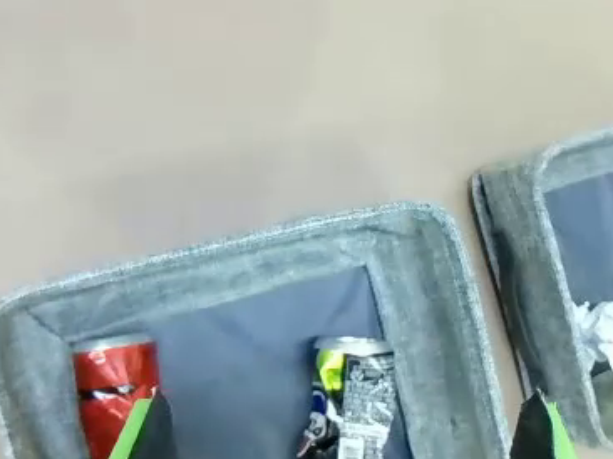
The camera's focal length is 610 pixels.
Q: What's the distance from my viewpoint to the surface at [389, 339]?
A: ~39.6 cm
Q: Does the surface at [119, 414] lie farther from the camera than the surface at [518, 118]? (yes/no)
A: no
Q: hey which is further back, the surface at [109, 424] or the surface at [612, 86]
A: the surface at [612, 86]
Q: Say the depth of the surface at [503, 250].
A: ~40.1 cm
